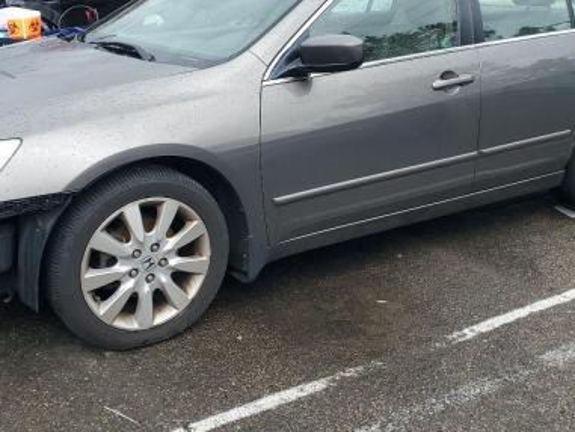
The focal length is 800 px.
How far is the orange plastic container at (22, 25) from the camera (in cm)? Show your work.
Opposite edges: (6, 26), (43, 26)
True span ≈ 29.1 cm
Span in the image = 43 - 6 = 37 px
Depth = focal length · true span / span in the image = 800 · 29.1 / 37 = 629.2 cm
